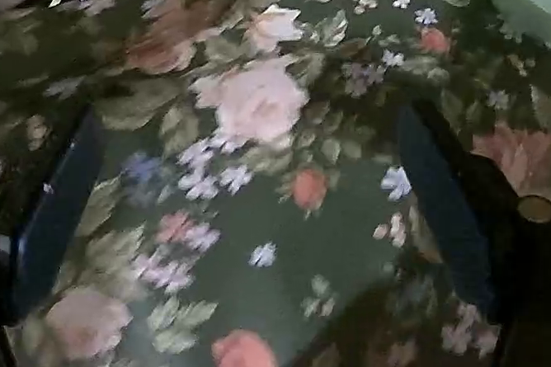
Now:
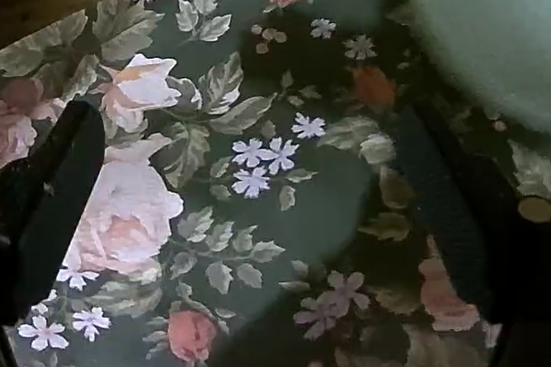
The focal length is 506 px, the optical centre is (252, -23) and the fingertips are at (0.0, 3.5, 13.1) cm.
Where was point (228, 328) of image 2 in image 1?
[336, 186]
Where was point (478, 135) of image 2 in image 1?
[506, 80]
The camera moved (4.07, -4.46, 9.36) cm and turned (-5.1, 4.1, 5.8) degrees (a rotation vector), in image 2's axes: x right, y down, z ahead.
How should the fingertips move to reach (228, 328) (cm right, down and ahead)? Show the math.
Match in image 1: (336, 186)
Lens distortion: too large to triangulate
Depth by eye ≈ 14.3 cm
Right of the camera ≈ -0.8 cm
Down from the camera ≈ 12.0 cm
From the fingertips = (right, down, depth) − fingertips = (-0.8, 12.0, 14.3) − (0.0, 3.5, 13.1) = (-0.8, 8.5, 1.2) cm
Between the fingers? no
